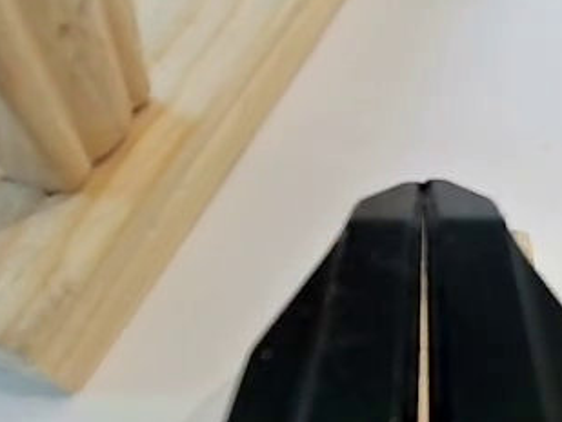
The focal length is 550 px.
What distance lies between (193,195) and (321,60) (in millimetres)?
80

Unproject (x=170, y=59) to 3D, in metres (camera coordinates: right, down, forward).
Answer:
(-0.031, -0.044, 0.168)

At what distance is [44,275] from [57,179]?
0.022m

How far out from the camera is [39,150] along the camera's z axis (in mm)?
127

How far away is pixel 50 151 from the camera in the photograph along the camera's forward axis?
0.128m

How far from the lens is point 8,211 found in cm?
13.7

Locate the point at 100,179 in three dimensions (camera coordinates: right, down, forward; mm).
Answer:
(-40, -8, 141)

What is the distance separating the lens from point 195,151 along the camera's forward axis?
15.1 centimetres

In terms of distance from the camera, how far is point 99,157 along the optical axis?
0.143 m

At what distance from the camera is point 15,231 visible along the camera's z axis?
5.26 inches

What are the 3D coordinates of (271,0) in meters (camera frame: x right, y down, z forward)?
(-0.003, -0.069, 0.184)

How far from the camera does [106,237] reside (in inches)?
5.15

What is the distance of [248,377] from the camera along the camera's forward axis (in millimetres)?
67

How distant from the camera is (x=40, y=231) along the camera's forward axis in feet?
0.437
